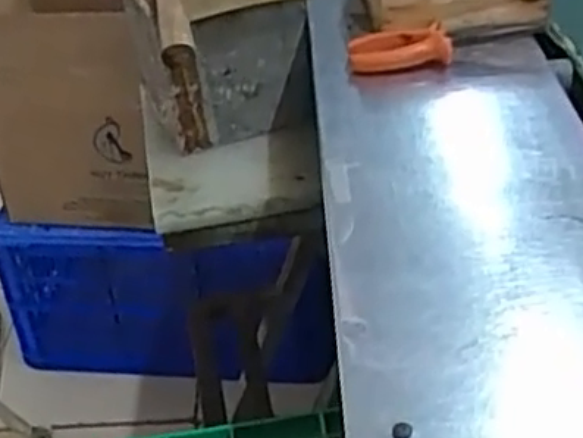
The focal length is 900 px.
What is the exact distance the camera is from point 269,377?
4.271 feet

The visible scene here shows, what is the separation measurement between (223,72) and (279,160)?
0.108m

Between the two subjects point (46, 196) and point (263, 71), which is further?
point (46, 196)

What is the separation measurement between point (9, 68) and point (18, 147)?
0.142 meters

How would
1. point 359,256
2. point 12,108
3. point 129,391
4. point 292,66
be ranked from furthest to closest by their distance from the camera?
point 129,391 > point 12,108 > point 292,66 > point 359,256

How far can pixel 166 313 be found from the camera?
1.624 m

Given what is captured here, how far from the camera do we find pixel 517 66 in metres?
0.804

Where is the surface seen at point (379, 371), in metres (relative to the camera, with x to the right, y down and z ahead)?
(0.048, 0.083, 0.494)

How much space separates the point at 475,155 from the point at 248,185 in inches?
10.68

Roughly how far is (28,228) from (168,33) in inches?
33.89

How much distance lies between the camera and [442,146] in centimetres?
68.5

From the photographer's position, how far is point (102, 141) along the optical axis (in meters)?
1.465

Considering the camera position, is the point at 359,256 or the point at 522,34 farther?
the point at 522,34

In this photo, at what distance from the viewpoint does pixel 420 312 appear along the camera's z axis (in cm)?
53.6

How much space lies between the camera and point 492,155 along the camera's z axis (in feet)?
2.199

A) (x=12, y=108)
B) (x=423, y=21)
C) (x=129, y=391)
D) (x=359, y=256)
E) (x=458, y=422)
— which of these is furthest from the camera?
(x=129, y=391)

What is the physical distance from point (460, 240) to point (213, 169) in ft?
1.231

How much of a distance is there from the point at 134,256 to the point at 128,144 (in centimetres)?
21.3

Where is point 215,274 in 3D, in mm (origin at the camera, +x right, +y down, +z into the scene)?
(-124, 89, 1458)

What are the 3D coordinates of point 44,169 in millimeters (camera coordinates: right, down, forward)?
(-417, -83, 1513)

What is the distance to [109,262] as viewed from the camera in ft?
5.189

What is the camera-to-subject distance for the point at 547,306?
527 millimetres
